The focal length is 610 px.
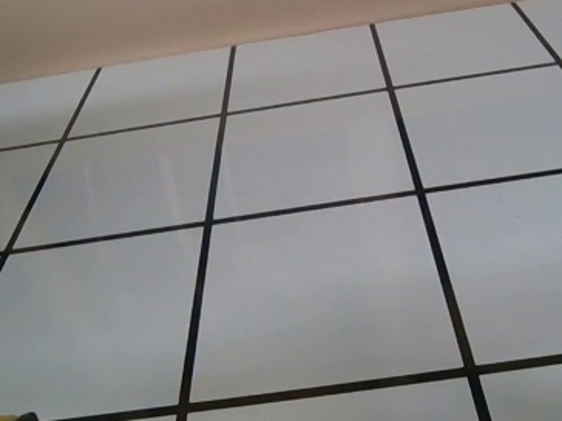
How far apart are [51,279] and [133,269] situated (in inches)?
1.50

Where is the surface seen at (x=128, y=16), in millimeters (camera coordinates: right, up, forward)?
(-113, 145, 465)

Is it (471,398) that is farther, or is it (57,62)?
(57,62)

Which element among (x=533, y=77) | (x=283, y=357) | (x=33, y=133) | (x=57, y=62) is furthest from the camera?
(x=57, y=62)

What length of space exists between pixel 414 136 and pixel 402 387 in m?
0.153

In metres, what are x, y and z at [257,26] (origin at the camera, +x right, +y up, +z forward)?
(-0.018, 0.139, 0.465)

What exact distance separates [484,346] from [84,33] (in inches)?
15.25

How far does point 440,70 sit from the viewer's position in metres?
0.363

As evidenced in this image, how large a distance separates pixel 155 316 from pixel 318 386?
7.8 centimetres

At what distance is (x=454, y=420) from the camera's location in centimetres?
18.9

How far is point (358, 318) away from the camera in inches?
8.99

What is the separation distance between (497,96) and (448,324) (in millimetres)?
164

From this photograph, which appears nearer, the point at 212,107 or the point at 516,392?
the point at 516,392

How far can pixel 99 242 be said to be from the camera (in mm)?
294

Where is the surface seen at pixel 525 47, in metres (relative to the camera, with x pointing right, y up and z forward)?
(0.151, 0.101, 0.367)

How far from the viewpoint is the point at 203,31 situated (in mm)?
469

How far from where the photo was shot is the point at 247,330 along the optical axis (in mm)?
234

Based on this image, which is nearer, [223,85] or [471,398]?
[471,398]

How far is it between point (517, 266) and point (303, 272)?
0.086 m

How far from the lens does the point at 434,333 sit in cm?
21.6

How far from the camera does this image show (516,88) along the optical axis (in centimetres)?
33.3

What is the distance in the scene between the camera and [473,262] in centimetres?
23.9

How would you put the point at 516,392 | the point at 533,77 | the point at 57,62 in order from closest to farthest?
1. the point at 516,392
2. the point at 533,77
3. the point at 57,62
